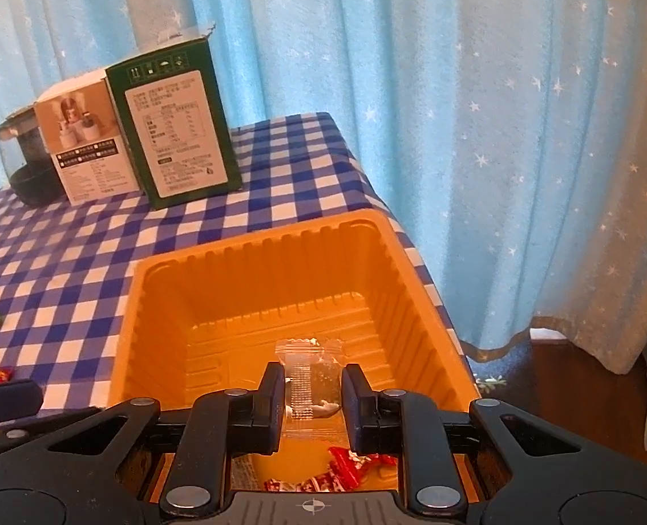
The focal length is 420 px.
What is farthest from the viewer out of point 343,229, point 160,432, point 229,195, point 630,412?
point 630,412

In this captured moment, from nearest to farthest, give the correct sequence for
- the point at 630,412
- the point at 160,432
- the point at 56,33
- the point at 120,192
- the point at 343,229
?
the point at 160,432, the point at 343,229, the point at 120,192, the point at 56,33, the point at 630,412

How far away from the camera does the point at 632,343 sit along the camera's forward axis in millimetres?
955

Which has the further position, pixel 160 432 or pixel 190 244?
pixel 190 244

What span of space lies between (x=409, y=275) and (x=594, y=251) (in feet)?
3.01

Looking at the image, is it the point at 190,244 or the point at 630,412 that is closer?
the point at 190,244

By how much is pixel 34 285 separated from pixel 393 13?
0.71 meters

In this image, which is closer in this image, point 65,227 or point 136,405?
point 136,405

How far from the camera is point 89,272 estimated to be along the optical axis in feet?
1.48

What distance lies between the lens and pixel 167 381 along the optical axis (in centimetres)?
29.4

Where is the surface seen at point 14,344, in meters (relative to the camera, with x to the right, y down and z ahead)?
(-0.335, 0.087, 0.370)

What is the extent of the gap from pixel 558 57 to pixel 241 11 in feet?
1.94

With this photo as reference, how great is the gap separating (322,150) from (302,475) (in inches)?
18.12

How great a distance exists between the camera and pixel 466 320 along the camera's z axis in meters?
1.07

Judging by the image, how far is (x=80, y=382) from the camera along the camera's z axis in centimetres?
32.7

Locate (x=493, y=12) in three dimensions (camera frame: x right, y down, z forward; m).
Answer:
(0.292, -0.426, 0.597)

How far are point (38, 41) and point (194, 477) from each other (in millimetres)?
1037

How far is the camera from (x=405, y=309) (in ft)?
0.93

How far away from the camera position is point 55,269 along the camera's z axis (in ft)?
1.51

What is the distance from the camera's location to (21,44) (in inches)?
27.98

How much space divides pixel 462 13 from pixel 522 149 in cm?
28.1

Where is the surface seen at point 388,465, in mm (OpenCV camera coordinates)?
(42, 128, 247)

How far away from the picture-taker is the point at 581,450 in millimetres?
64
